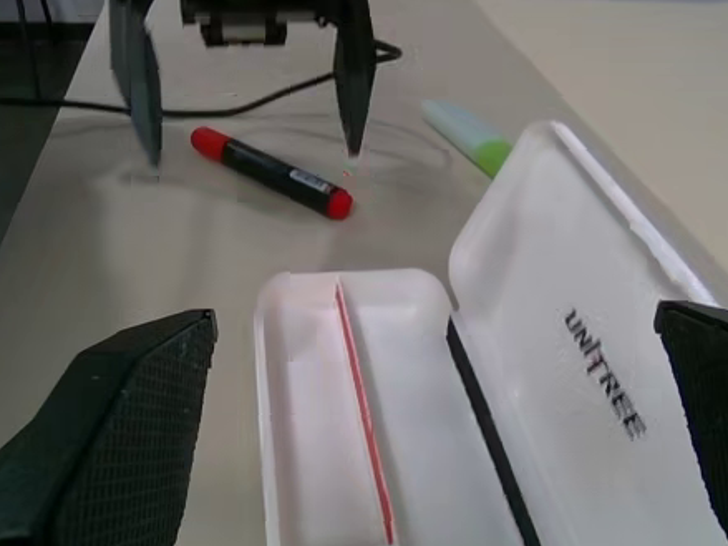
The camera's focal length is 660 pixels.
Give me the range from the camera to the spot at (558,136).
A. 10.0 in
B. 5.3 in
A
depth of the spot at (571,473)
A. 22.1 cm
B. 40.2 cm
A
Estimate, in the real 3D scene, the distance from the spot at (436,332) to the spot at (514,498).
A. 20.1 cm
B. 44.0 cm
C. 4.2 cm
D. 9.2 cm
D
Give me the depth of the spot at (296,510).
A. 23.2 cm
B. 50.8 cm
A
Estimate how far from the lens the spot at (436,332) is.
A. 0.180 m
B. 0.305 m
B
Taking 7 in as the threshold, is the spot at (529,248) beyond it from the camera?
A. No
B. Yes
B
